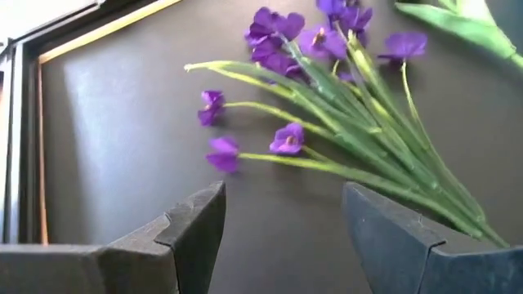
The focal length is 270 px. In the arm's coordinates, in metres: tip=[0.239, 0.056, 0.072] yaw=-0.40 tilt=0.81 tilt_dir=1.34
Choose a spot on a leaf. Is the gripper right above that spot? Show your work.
Leaf: at (472, 29)
Where the gripper would land: (299, 227)
Error right in the image ≈ 0.144 m
Error up in the image ≈ 0.142 m
Image right, in the arm's axes = (cos(yaw), sin(yaw)) = (cos(-0.40), sin(-0.40)) = (0.921, -0.389)
Image up, in the arm's axes = (-sin(yaw), cos(yaw)) = (0.389, 0.921)
Move = error right * image right + error up * image up = 0.144 * (0.921, -0.389) + 0.142 * (0.389, 0.921) = (0.188, 0.075) m
Goal = tip + move = (0.239, 0.056) + (0.188, 0.075) = (0.427, 0.131) m
Length of the move = sqrt(0.188^2 + 0.075^2) = 0.202 m
Lined up (within 0.02 m)? 0.202 >= 0.02, so no
